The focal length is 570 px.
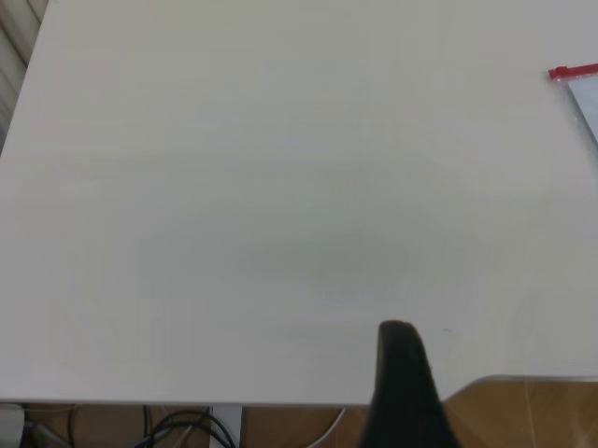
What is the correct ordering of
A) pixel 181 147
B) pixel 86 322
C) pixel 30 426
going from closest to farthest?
1. pixel 86 322
2. pixel 181 147
3. pixel 30 426

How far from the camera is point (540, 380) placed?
17.78 inches

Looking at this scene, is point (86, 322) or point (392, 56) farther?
point (392, 56)

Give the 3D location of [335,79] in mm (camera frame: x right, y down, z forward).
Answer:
(31, -154, 583)

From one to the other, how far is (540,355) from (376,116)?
263mm

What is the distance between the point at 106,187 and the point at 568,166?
42.5cm

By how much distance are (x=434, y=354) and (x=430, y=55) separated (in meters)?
0.313

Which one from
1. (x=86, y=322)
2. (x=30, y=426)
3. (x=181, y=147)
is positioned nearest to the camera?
(x=86, y=322)

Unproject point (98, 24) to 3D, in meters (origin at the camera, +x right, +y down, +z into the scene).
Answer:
(-0.222, -0.222, 0.620)

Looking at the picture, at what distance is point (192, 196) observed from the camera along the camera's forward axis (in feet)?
1.718

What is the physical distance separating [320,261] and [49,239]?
0.781 feet

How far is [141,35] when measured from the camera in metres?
0.612

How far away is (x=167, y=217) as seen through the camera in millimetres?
514

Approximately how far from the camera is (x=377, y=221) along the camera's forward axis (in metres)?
0.510

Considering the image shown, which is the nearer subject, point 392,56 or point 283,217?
point 283,217

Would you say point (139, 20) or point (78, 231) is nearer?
point (78, 231)

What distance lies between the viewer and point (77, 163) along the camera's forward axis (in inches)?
21.28

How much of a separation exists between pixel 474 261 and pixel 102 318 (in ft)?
1.032

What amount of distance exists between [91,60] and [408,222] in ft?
1.205

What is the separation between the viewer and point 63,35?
613 millimetres

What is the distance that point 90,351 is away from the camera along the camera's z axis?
1.509 ft

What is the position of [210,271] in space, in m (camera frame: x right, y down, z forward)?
(-0.081, 0.035, 0.490)

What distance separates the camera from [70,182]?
53.1 centimetres
